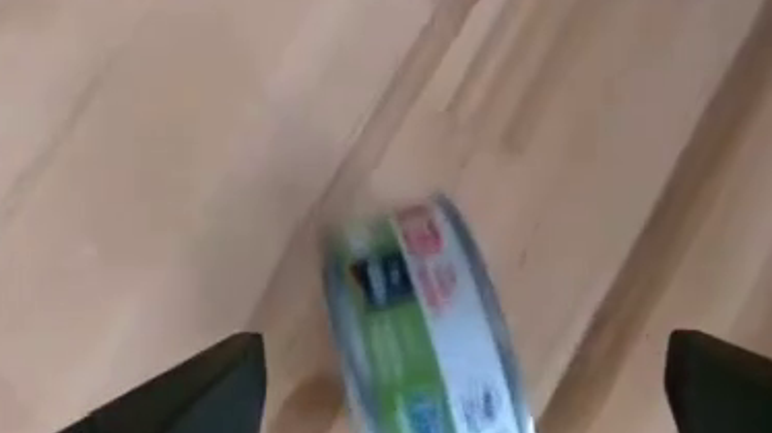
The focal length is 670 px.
### how far should the hand go to the side and up or down to be in front of the tin located at (x=430, y=378)
left: 0.007 m; down: 0.022 m

### Give the depth of the tin located at (x=430, y=378) relative to the camera.
0.144 m

